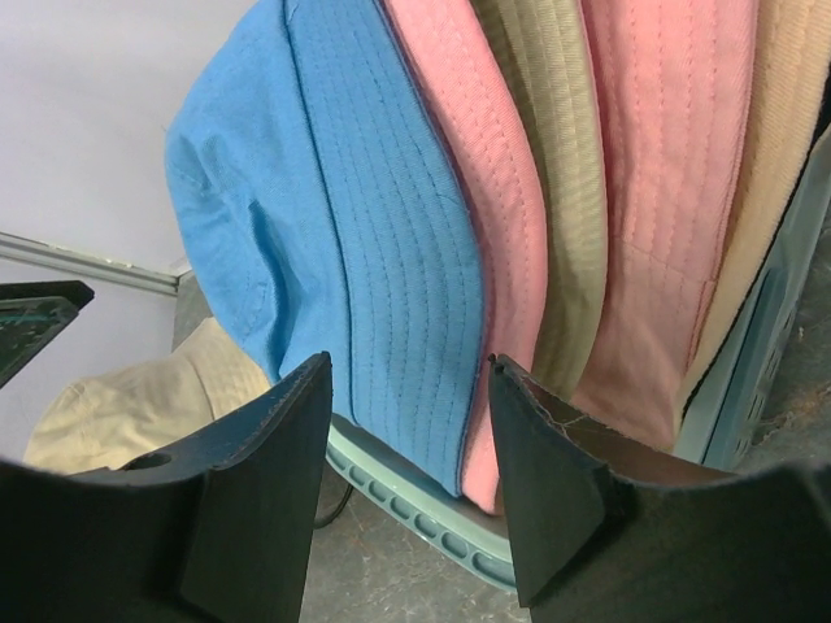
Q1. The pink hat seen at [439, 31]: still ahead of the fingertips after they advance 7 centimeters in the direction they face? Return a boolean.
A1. False

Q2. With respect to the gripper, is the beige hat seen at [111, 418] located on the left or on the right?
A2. Left

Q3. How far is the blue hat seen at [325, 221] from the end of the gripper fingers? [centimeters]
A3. 6.4 centimeters

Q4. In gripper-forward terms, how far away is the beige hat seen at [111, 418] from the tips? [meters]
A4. 0.076 meters

